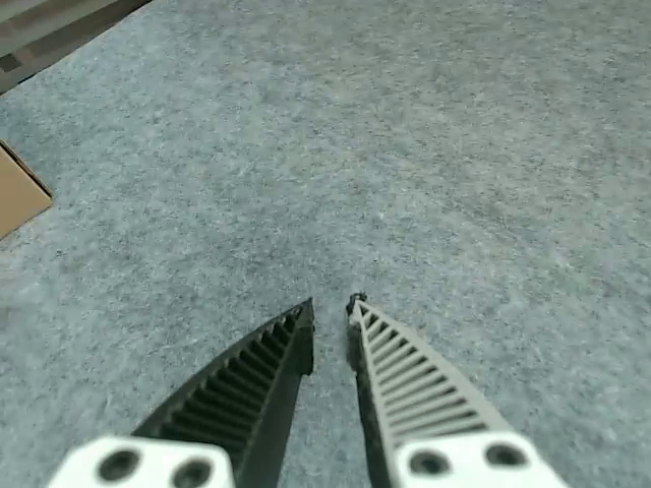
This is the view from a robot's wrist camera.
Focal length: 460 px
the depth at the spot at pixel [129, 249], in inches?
9.5 inches
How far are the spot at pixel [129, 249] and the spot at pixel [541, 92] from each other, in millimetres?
255 millimetres
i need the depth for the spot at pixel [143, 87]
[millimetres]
323 millimetres
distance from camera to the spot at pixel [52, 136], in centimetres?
30.3 centimetres
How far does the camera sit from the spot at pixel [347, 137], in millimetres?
275 millimetres
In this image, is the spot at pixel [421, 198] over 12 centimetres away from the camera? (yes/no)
Yes
